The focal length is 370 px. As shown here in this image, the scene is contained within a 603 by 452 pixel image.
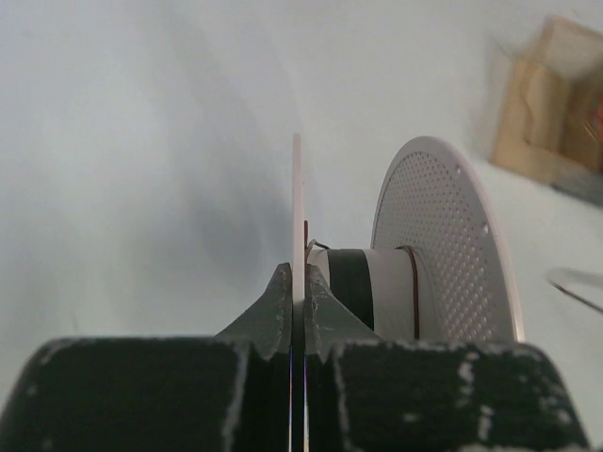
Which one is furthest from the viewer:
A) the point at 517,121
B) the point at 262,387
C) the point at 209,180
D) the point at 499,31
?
the point at 499,31

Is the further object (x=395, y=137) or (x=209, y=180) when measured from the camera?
(x=395, y=137)

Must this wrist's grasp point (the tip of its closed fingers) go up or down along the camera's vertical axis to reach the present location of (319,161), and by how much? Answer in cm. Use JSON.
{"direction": "up", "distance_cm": 9.0}

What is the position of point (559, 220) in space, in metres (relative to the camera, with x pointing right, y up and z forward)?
(0.295, 0.009, 0.422)

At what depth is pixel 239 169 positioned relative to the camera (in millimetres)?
384

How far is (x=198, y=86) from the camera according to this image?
0.396 m

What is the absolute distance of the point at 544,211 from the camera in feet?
1.385

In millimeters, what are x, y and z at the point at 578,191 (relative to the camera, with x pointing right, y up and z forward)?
(311, 42, 415)

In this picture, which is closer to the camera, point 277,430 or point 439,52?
point 277,430

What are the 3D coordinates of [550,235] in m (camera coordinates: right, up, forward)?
(0.281, -0.008, 0.417)

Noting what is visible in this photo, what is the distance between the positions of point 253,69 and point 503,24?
12.89 inches

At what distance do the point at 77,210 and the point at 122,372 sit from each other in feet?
1.251

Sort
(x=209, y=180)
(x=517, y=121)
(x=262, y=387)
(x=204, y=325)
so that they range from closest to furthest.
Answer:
(x=262, y=387), (x=204, y=325), (x=209, y=180), (x=517, y=121)

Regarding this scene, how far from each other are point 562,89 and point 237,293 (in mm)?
462

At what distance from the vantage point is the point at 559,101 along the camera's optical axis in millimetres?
450

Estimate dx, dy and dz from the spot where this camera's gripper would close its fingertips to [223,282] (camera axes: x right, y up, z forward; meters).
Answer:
(-0.077, -0.035, 0.209)

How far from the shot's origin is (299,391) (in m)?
0.104

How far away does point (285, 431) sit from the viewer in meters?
0.069

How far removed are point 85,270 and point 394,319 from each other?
1.002 feet

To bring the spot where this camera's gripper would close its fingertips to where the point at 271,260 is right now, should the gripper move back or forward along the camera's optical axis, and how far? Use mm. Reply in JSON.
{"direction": "forward", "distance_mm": 220}

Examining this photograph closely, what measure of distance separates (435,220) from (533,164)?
0.311m

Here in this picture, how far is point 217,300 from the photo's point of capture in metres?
0.355

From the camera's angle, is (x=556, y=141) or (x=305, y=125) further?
(x=556, y=141)

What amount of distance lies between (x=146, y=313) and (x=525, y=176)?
435mm

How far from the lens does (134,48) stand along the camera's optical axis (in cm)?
39.4

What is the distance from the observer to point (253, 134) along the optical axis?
394mm

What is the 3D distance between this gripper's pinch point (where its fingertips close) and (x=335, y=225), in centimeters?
24.0
